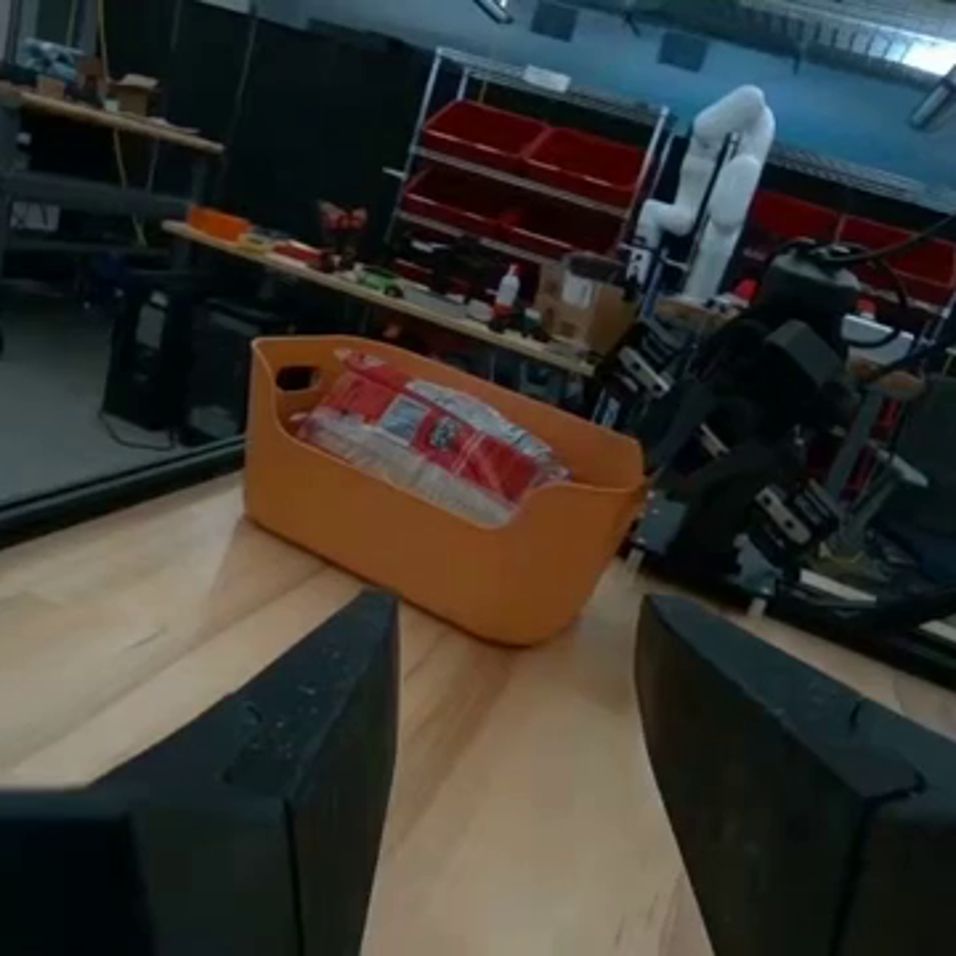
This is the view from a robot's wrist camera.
the orange basket at (503, 580) forward distance from tips along the tool axis (m) = 0.378
